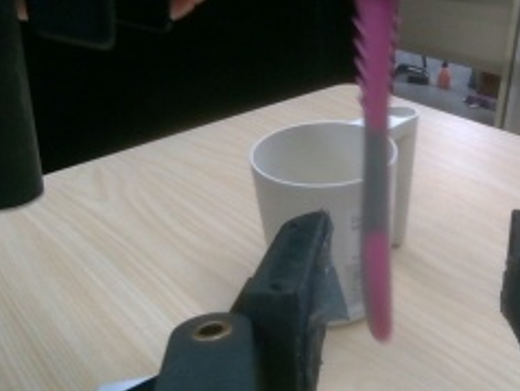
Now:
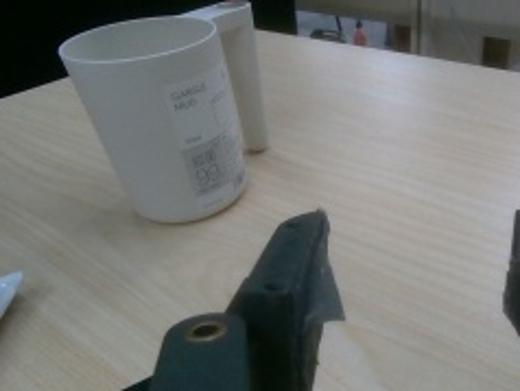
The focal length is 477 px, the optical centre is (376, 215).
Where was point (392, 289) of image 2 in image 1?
out of view
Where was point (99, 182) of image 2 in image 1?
[240, 259]
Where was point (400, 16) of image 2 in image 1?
[492, 65]
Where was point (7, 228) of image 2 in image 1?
[159, 301]
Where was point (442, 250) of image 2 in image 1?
out of view
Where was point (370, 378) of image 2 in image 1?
out of view
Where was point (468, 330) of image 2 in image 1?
out of view
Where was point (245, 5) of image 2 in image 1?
[414, 113]
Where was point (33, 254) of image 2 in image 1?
hidden
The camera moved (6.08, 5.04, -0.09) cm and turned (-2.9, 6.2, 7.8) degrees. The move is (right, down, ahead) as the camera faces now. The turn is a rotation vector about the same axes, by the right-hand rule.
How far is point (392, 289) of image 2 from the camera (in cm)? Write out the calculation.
Match in image 1: out of view, so can't triangulate
Depth by eye ≈ 22.5 cm
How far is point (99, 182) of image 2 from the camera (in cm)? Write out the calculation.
Match in image 1: (240, 259)
Lens distortion: small
Without the rotation = (240, 259) rotated by (2.9, -6.2, -7.8) degrees = (189, 258)
Disparity in x = 189 - 99 = 90 px
Pixels from centre = 189 - 376 = -187 px
Depth = (focal length × move right - pixels from centre × move ahead) / disparity = (477 × 6.08 - (-187) × (-0.09)) / 90 = (2900.16 - 16.83) / 90 = 2883.33 / 90 = 32.0 cm
